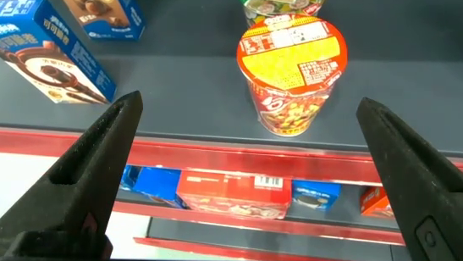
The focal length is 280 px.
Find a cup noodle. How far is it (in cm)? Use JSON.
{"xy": [292, 53], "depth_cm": 23.8}
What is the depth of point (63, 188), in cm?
7.8
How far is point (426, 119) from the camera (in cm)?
31.0
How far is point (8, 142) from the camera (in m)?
0.39
